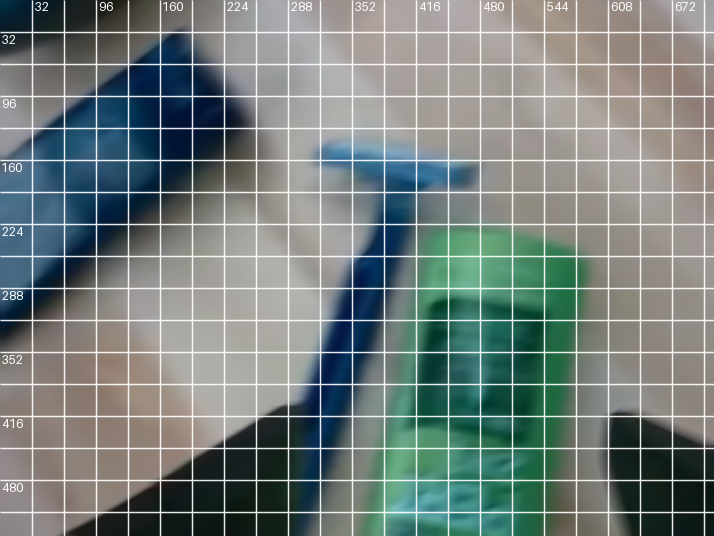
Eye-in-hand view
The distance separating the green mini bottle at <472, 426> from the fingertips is 2.1 cm.
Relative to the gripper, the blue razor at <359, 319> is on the left.
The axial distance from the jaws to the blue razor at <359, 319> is 5.2 cm.
